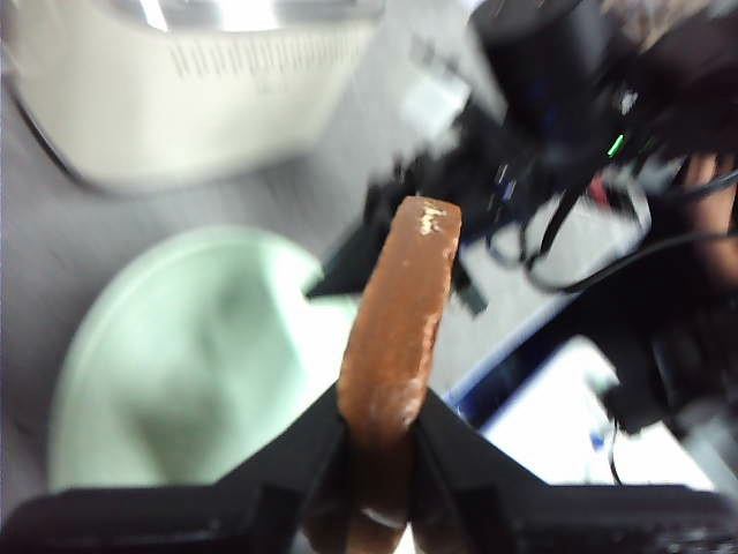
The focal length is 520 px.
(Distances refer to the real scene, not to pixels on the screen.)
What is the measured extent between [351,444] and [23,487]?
11.44 inches

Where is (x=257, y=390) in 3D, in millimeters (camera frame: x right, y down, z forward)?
(-84, 79, 366)

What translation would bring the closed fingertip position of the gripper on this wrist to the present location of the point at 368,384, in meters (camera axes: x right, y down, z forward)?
(-0.002, -0.008, -0.039)

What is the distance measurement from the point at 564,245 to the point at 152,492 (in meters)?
0.70

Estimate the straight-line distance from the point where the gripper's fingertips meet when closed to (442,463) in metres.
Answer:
0.05

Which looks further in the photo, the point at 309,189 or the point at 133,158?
the point at 309,189

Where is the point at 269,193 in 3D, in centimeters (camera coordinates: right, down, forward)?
(-10.2, -7.9, 49.4)

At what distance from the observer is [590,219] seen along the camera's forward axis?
76.7 cm

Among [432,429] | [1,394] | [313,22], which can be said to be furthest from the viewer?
[313,22]

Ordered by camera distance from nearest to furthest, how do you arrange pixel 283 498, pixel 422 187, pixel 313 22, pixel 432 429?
pixel 283 498, pixel 432 429, pixel 422 187, pixel 313 22

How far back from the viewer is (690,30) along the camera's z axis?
0.848 ft

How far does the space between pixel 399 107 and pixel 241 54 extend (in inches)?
14.34

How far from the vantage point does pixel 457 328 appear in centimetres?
52.4

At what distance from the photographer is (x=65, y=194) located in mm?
400

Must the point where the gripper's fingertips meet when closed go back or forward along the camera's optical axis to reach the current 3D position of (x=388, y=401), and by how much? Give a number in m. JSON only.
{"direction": "back", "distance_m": 0.039}

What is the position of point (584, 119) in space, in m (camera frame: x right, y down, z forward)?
(0.101, -0.077, 0.257)

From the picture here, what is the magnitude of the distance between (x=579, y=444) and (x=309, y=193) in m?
0.37

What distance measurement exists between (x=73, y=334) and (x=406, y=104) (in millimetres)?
496

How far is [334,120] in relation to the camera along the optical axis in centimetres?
60.2

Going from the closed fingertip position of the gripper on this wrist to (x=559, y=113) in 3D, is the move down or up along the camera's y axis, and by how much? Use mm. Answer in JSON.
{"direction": "up", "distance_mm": 106}

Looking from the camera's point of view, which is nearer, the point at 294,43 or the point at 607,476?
the point at 294,43

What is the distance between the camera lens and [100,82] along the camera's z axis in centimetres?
32.3

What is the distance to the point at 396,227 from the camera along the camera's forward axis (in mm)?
119

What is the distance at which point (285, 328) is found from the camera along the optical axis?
39.6cm

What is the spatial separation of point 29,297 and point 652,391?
2.004ft

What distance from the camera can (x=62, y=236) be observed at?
15.01 inches

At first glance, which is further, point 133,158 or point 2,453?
point 133,158
